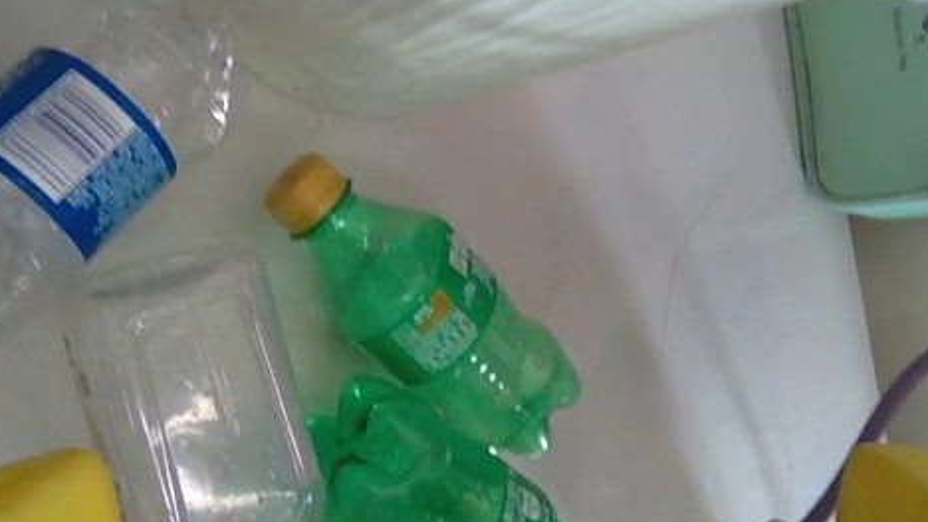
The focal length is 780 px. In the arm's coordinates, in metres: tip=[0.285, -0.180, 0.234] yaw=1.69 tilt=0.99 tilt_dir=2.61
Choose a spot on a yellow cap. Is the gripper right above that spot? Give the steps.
Yellow cap: pixel (306, 193)
Going straight down, the gripper lands at: (18, 445)
Gap right in the image: about 0.075 m
Gap up in the image: about 0.089 m
Image right, in the arm's axes = (cos(yaw), sin(yaw)) = (cos(1.69), sin(1.69)) = (-0.119, 0.993)
Image up, in the arm's axes = (-sin(yaw), cos(yaw)) = (-0.993, -0.119)
Move = gap right * image right + gap up * image up = 0.075 * (-0.119, 0.993) + 0.089 * (-0.993, -0.119) = (-0.097, 0.064) m
New position = tip + move = (0.285, -0.180) + (-0.097, 0.064) = (0.188, -0.116) m
Distance to move = sqrt((-0.097)^2 + 0.064^2) = 0.116 m
Lined up (within 0.02 m)? 0.116 >= 0.02, so no
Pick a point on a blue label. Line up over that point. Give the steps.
Blue label: pixel (54, 128)
Going straight down, the gripper lands at: (18, 445)
Gap right in the image: about -0.016 m, after correcting for the viewing angle (in raw pixels, the point is right of the landing spot)
Gap up in the image: about 0.088 m
Image right, in the arm's axes = (cos(yaw), sin(yaw)) = (cos(1.69), sin(1.69)) = (-0.119, 0.993)
Image up, in the arm's axes = (-sin(yaw), cos(yaw)) = (-0.993, -0.119)
Move = gap right * image right + gap up * image up = -0.016 * (-0.119, 0.993) + 0.088 * (-0.993, -0.119) = (-0.085, -0.026) m
New position = tip + move = (0.285, -0.180) + (-0.085, -0.026) = (0.200, -0.206) m
Distance to move = sqrt((-0.085)^2 + (-0.026)^2) = 0.089 m
Lined up before moving (within 0.02 m)? 0.089 >= 0.02, so no
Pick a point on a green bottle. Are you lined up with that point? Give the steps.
Green bottle: pixel (415, 298)
Going straight down, the gripper lands at: (18, 445)
Gap right in the image: about 0.116 m
Gap up in the image: about 0.053 m
Image right, in the arm's axes = (cos(yaw), sin(yaw)) = (cos(1.69), sin(1.69)) = (-0.119, 0.993)
Image up, in the arm's axes = (-sin(yaw), cos(yaw)) = (-0.993, -0.119)
Move = gap right * image right + gap up * image up = 0.116 * (-0.119, 0.993) + 0.053 * (-0.993, -0.119) = (-0.066, 0.109) m
New position = tip + move = (0.285, -0.180) + (-0.066, 0.109) = (0.219, -0.071) m
Distance to move = sqrt((-0.066)^2 + 0.109^2) = 0.127 m
Lined up (within 0.02 m)? 0.127 >= 0.02, so no
